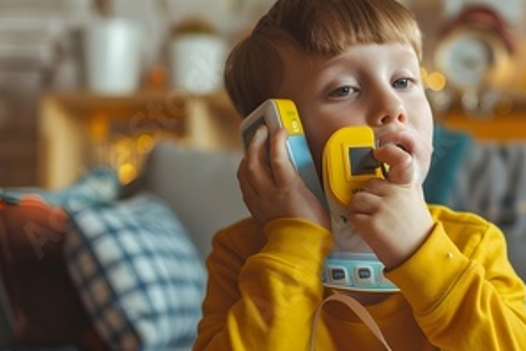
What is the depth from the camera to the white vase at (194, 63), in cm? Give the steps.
Edge pixels: (198, 34), (198, 94)
True size parallel to the image plane ~ 16.4 cm
Apparent size = 94 - 34 = 60 px
Focal length ~ 970 px
Distance = focal length * true size / apparent size = 970 * 16.4 / 60 = 265.1 cm
